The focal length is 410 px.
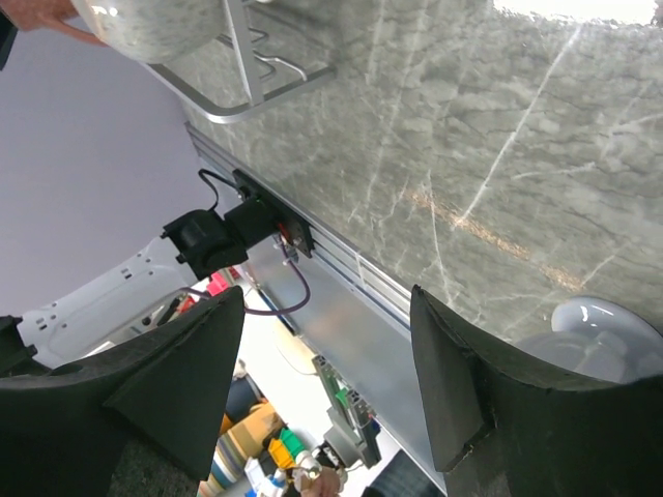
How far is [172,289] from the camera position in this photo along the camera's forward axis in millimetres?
522

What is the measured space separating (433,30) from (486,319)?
8.49 inches

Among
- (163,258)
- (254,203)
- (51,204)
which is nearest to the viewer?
(163,258)

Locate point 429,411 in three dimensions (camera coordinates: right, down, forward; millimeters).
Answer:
(25, 46, 113)

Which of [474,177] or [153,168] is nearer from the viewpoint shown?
[474,177]

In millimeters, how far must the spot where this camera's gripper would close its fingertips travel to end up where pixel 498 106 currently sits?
137

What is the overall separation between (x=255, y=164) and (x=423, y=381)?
498mm

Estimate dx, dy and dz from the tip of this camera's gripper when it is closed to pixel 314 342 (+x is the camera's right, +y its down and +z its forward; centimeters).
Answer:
(-5.1, 20.1, 78.3)

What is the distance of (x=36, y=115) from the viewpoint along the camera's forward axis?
61.2 cm

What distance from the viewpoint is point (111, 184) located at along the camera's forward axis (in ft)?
2.388

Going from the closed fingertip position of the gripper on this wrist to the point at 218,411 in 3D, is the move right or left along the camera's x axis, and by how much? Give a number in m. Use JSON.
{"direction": "left", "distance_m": 0.030}

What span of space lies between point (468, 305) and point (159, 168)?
25.82 inches

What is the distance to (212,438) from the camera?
0.373 ft

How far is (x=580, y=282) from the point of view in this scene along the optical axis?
0.741 ft

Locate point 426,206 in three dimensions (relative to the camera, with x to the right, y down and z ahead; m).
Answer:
(0.065, -0.030, 0.304)

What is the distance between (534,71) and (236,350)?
6.81 inches

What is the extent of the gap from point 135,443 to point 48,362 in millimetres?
498

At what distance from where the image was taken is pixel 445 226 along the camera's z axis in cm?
29.8

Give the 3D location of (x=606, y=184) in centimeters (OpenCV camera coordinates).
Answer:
(12.2, -2.8, 18.4)

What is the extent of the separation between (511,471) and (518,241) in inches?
8.05

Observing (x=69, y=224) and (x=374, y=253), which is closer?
(x=374, y=253)

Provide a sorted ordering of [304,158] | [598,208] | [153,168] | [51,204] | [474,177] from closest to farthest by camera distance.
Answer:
[598,208]
[474,177]
[304,158]
[51,204]
[153,168]

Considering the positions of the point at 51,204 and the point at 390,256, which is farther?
the point at 51,204

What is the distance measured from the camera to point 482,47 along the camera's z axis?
0.638ft

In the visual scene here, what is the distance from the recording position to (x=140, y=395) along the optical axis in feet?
0.241

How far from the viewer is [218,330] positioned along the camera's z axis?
0.118m

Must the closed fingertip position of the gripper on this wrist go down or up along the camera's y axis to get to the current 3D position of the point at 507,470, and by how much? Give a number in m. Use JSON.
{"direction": "down", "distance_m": 0.018}
